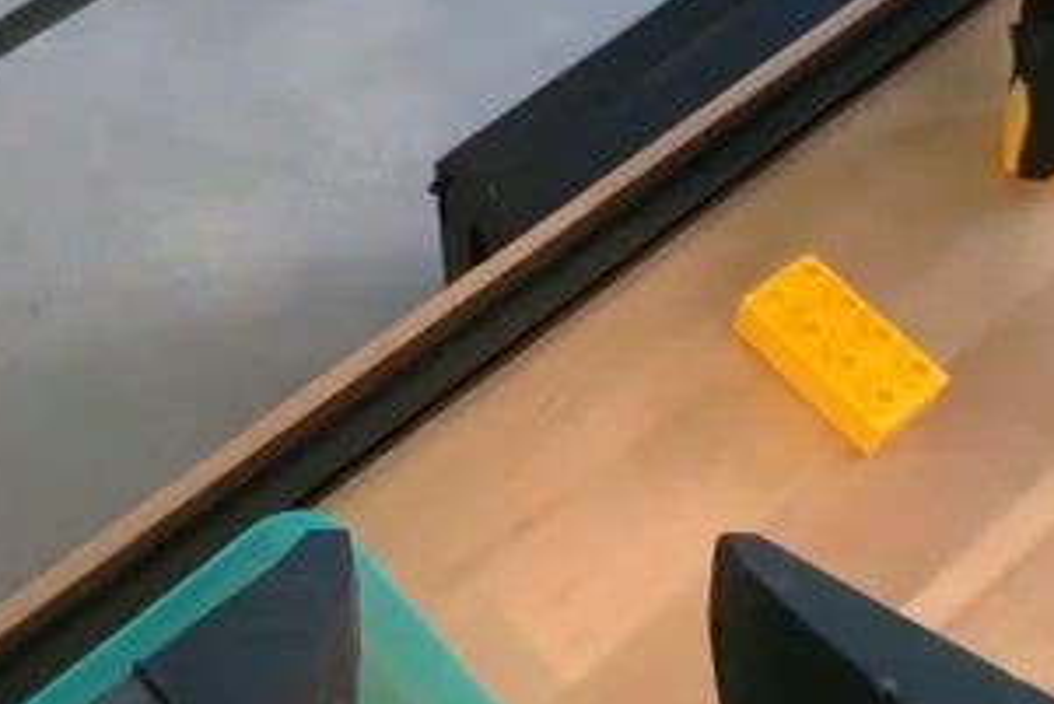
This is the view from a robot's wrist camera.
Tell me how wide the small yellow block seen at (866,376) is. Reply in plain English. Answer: About 36 mm.
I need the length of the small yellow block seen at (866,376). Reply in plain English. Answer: Approximately 65 mm.
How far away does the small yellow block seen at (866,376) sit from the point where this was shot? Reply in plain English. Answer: Close to 374 mm.
